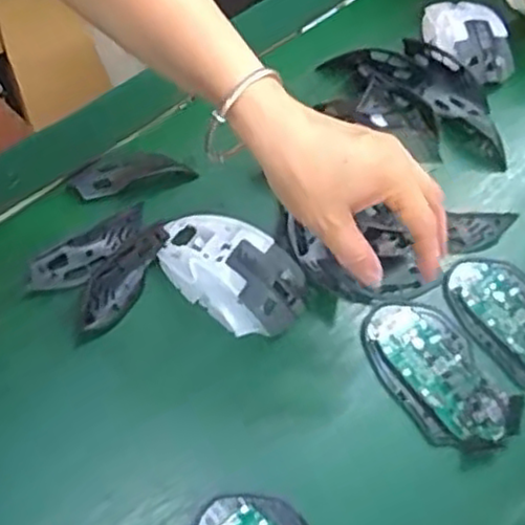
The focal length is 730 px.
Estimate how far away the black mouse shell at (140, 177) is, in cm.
58.5
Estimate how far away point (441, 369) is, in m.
0.50
